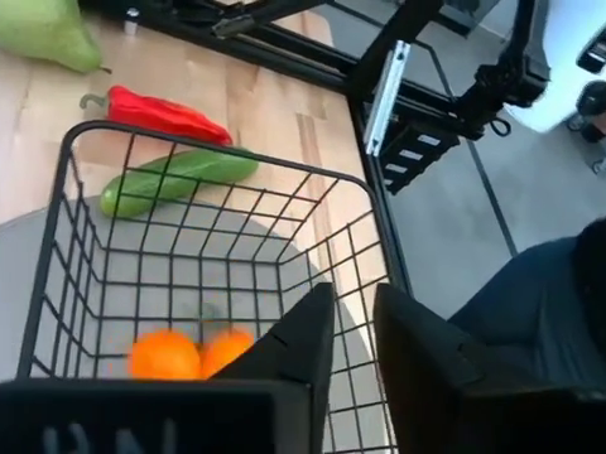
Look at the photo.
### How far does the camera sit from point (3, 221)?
0.323 m.

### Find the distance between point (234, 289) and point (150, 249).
0.083 m.

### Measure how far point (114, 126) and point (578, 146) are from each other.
4.256 m.

